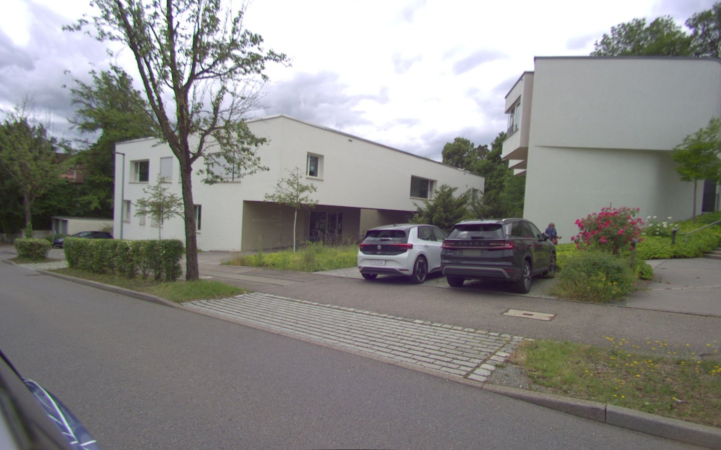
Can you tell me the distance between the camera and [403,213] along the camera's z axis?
37413 mm

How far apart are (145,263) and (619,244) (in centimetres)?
1229

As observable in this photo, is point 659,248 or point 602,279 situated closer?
point 602,279

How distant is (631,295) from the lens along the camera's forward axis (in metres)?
7.34

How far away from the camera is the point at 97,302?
819cm

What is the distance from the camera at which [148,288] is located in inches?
370

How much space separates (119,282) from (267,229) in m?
13.4

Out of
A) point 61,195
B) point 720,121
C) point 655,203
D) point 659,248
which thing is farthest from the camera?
point 61,195

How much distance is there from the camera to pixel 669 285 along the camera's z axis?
8.88m

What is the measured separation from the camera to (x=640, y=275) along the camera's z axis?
8079 millimetres

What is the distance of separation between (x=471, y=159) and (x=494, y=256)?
56016mm

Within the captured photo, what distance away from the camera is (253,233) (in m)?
23.2

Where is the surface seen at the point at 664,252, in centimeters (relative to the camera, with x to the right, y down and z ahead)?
(1086, 98, 1316)

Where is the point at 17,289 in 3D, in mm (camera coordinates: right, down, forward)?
(-8987, 1700, 9985)

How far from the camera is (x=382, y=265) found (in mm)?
9680

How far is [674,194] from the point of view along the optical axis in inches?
732

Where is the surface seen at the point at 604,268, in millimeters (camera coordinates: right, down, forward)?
(5108, 899, 7673)

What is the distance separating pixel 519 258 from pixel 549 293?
1350mm

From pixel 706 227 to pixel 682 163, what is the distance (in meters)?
4.92

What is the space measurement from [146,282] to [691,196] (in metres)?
24.0

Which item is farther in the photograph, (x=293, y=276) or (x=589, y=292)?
(x=293, y=276)

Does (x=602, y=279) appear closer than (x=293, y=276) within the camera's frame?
Yes

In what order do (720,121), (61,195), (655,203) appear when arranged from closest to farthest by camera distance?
(720,121)
(655,203)
(61,195)
